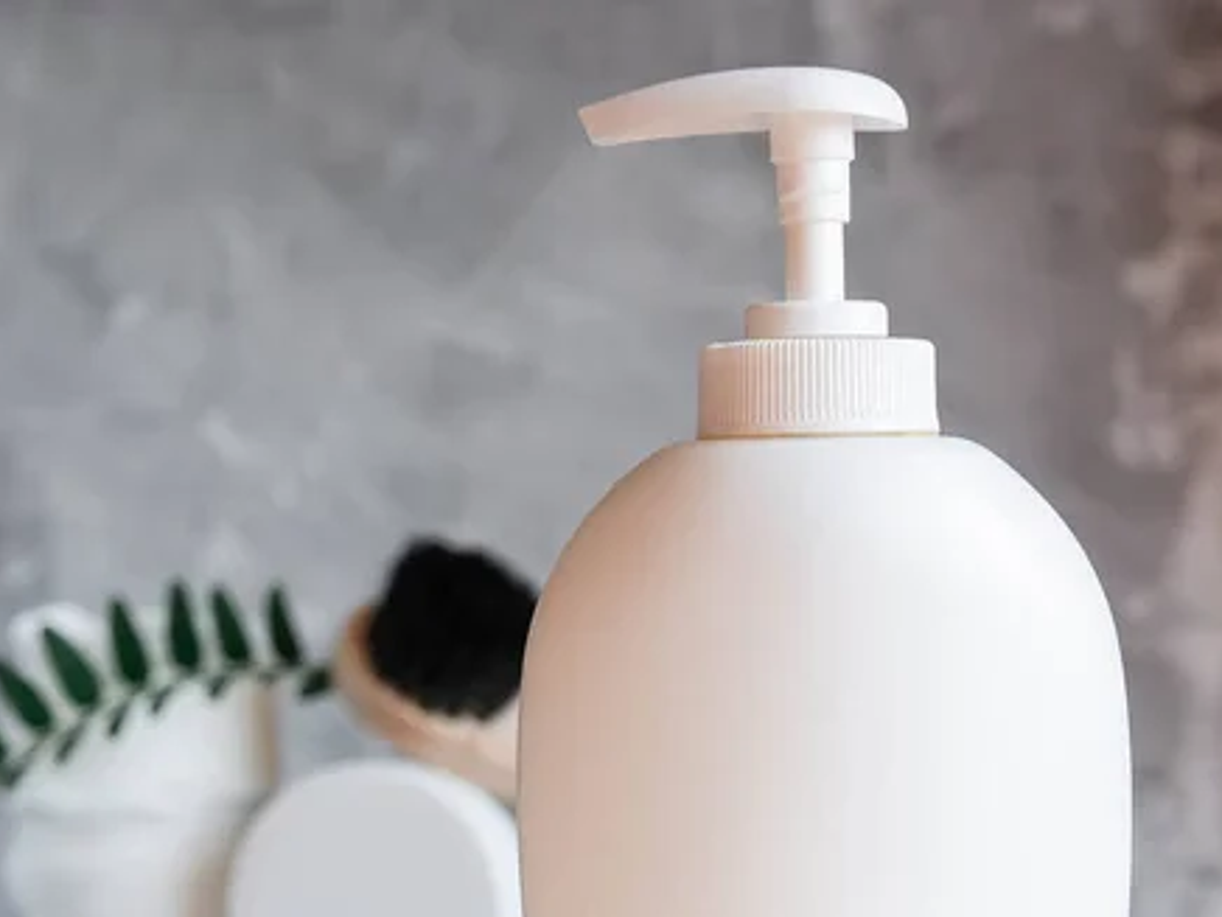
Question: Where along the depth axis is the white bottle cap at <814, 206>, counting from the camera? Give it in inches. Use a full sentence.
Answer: The range from the camera to the white bottle cap at <814, 206> is 18.7 inches.

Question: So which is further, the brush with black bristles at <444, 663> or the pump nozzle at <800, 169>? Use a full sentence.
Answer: In terms of distance to the camera, between the brush with black bristles at <444, 663> and the pump nozzle at <800, 169> the larger belongs to the brush with black bristles.

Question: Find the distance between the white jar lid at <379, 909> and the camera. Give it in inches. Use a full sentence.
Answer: In camera coordinates, the white jar lid at <379, 909> has a depth of 23.6 inches.

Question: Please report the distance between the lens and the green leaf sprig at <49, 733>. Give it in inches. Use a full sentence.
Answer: The camera is separated from the green leaf sprig at <49, 733> by 25.1 inches.

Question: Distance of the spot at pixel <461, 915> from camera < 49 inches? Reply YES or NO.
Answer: YES

